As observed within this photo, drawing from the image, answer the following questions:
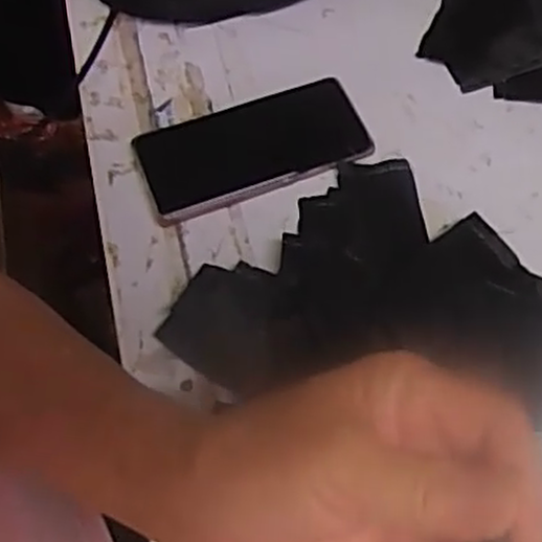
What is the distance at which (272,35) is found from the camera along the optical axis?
0.618 metres

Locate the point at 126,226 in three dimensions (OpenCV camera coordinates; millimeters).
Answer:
(-99, -31, 541)

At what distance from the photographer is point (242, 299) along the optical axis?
0.495m

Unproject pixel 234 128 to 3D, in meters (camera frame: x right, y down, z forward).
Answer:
(-0.026, -0.105, 0.569)

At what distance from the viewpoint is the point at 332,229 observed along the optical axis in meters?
0.519

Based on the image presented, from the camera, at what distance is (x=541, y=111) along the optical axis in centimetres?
58.3

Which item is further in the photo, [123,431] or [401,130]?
[401,130]

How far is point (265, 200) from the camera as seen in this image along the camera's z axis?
1.795 feet

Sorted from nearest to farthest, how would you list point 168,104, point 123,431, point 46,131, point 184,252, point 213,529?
point 213,529, point 123,431, point 184,252, point 168,104, point 46,131

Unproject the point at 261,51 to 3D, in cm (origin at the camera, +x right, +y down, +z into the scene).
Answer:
(-0.8, -17.4, 61.0)

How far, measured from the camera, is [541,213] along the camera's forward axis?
0.546 meters

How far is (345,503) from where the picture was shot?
0.216 meters

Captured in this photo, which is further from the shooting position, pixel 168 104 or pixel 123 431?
pixel 168 104

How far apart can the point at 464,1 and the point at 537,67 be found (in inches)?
3.64

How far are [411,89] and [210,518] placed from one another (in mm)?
432

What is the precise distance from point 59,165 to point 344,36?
0.911 metres

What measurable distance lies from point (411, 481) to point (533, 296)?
32.1 cm

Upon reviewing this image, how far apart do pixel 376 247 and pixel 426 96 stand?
15.4 centimetres

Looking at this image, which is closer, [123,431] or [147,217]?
[123,431]

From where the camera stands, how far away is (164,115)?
0.583 meters

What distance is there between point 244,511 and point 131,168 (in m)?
0.376

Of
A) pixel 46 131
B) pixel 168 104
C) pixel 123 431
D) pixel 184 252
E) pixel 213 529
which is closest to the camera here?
pixel 213 529

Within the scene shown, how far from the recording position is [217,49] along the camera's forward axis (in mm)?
614
